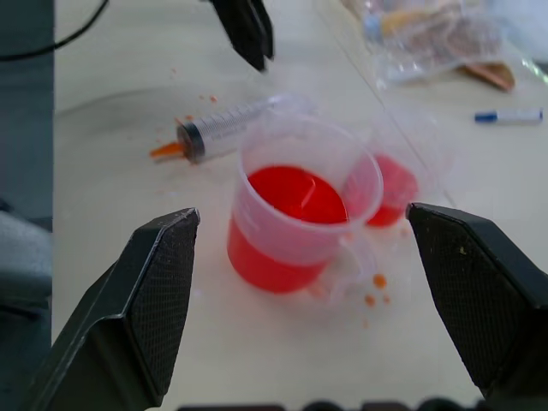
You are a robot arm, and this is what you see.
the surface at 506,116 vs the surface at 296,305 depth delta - 8.6 inches.
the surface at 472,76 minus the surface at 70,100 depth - 8.1 inches.
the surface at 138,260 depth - 2.6 inches.
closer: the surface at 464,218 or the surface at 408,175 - The surface at 464,218.
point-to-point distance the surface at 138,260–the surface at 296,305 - 8.1 inches.
